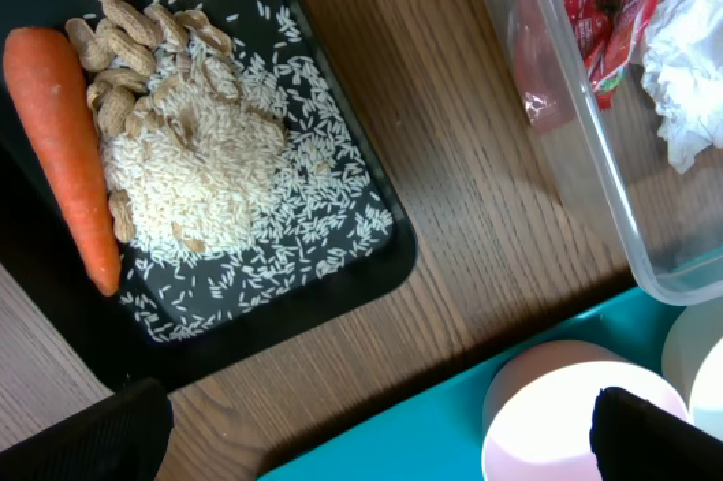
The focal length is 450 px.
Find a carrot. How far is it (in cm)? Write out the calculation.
Location: (45, 82)
Endpoints: (28, 28), (115, 291)
Size in the image = sqrt((115 - 28)^2 + (291 - 28)^2) = 277 px
Physical size ≈ 13.3 cm
Depth = focal length * physical size / size in the image = 450 * 13.3 / 277 = 21.6 cm
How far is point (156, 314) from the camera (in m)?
0.267
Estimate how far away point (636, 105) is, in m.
0.241
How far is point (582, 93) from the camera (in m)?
0.141
